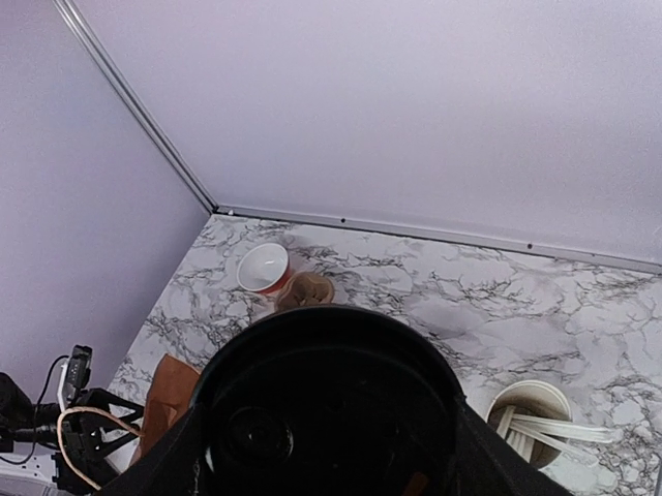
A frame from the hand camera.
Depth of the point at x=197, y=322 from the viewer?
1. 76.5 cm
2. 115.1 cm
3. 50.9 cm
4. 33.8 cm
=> 1. 76.5 cm
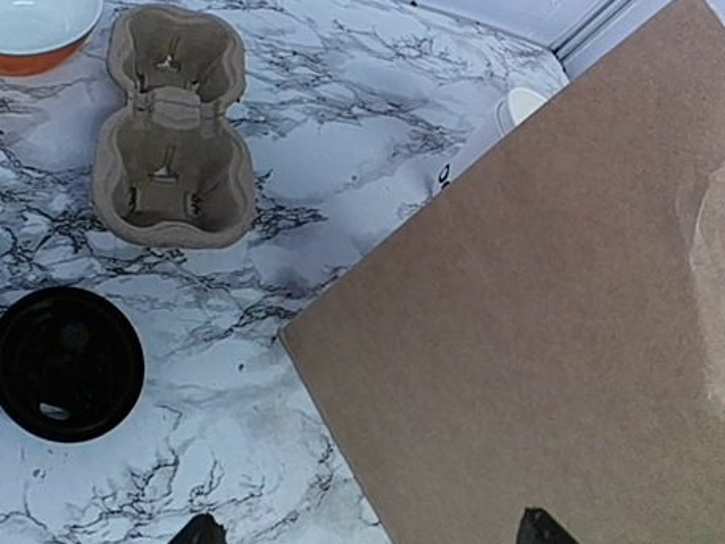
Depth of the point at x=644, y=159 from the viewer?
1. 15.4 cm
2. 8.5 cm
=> 1. 15.4 cm
